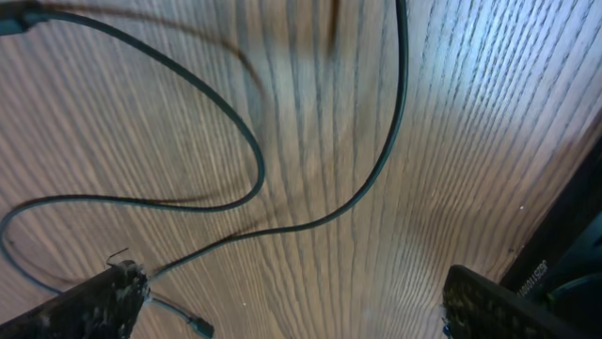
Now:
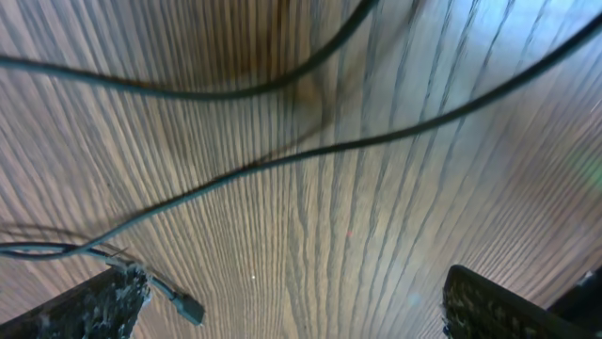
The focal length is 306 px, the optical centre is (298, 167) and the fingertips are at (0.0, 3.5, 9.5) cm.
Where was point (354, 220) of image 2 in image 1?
[304, 264]
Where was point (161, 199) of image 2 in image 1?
[175, 258]
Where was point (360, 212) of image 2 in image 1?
[307, 259]
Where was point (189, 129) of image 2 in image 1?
[188, 221]
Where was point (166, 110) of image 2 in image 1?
[174, 214]
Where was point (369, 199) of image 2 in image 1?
[310, 251]
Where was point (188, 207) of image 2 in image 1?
[193, 263]
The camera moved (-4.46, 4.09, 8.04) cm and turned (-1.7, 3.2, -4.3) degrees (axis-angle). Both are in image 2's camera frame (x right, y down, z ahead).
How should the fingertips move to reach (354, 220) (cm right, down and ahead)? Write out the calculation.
In image 1: (304, 264)
Lens distortion: small
Without the rotation = (304, 264) rotated by (1.7, -3.2, 4.3) degrees = (280, 254)
Shift in x = 280 - 354 = -74 px
Pixels from centre = 280 - 298 = -18 px
Depth = (focal length * move right - pixels from centre * move ahead) / shift = (306 * (-4.46) - (-18) * 8.04) / (-74) = (-1364.76 - (-144.72)) / (-74) = -1220.04 / (-74) = 16.5 cm
Right of the camera = (x - centre x) * depth / focal length = (354 - 298) * 16.5 / 306 = 3.0 cm
Down from the camera = (y - centre y) * depth / focal length = (220 - 167) * 16.5 / 306 = 2.9 cm
Offset = (right, down, depth) - fingertips = (3.0, 2.9, 16.5) - (0.0, 3.5, 9.5) = (3.0, -0.6, 7.0) cm
Would the fingertips close on that exact spot? no
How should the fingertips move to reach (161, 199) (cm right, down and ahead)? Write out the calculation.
In image 1: (175, 258)
Lens distortion: small
Without the rotation = (175, 258) rotated by (1.7, -3.2, 4.3) degrees = (149, 240)
Shift in y = 240 - 199 = 41 px
Pixels from centre = 240 - 167 = 73 px
Depth = (focal length * move down - pixels from centre * move ahead) / shift = (306 * 4.09 - 73 * 8.04) / 41 = (1251.54 - 586.92) / 41 = 664.62 / 41 = 16.2 cm
Right of the camera = (x - centre x) * depth / focal length = (161 - 298) * 16.2 / 306 = -7.3 cm
Down from the camera = (y - centre y) * depth / focal length = (199 - 167) * 16.2 / 306 = 1.7 cm
Offset = (right, down, depth) - fingertips = (-7.3, 1.7, 16.2) - (0.0, 3.5, 9.5) = (-7.3, -1.8, 6.7) cm
Would the fingertips close on that exact spot? no
